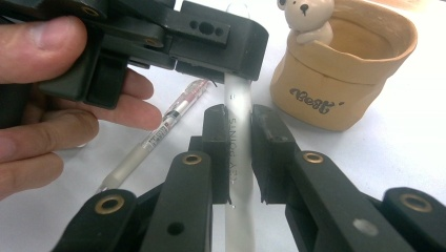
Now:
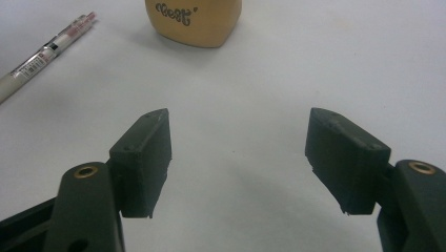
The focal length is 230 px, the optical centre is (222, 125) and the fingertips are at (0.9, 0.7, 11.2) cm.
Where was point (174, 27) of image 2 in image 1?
[305, 111]
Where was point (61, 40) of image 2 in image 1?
[181, 106]
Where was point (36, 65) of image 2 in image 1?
[161, 135]
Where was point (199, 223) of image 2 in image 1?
out of view
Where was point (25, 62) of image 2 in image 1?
[154, 132]
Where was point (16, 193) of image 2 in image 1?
out of view
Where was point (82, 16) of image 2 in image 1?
[199, 80]
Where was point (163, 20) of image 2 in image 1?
[294, 102]
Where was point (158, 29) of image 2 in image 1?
[279, 105]
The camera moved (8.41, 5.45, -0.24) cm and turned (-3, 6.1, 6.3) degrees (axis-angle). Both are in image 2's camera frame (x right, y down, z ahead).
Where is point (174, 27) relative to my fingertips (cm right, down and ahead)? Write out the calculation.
Same point in image 1: (305, 111)
Lens distortion: small
Without the rotation = (305, 111) rotated by (3, -6.1, -6.3) degrees = (276, 92)
Shift in x = 276 - 174 = 102 px
Pixels from centre = 276 - 222 = 54 px
Depth = (focal length * move right - pixels from centre * move ahead) / shift = (230 * 8.41 - 54 * (-0.24)) / 102 = (1934.3 - (-12.96)) / 102 = 1947.26 / 102 = 19.1 cm
Right of the camera = (x - centre x) * depth / focal length = (174 - 222) * 19.1 / 230 = -4.0 cm
Down from the camera = (y - centre y) * depth / focal length = (27 - 125) * 19.1 / 230 = -8.1 cm
Offset = (right, down, depth) - fingertips = (-4.0, -8.1, 19.1) - (0.9, 0.7, 11.2) = (-4.9, -8.8, 7.9) cm
Between the fingers? no
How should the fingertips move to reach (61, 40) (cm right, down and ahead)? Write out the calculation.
Same point in image 1: (181, 106)
Lens distortion: small
Without the rotation = (181, 106) rotated by (3, -6.1, -6.3) degrees = (152, 99)
Shift in x = 152 - 61 = 91 px
Pixels from centre = 152 - 222 = -70 px
Depth = (focal length * move right - pixels from centre * move ahead) / shift = (230 * 8.41 - (-70) * (-0.24)) / 91 = (1934.3 - 16.8) / 91 = 1917.5 / 91 = 21.1 cm
Right of the camera ≈ -15.0 cm
Down from the camera ≈ -7.9 cm
Offset = (right, down, depth) - fingertips = (-15.0, -7.9, 21.1) - (0.9, 0.7, 11.2) = (-15.9, -8.6, 9.9) cm
Between the fingers? no
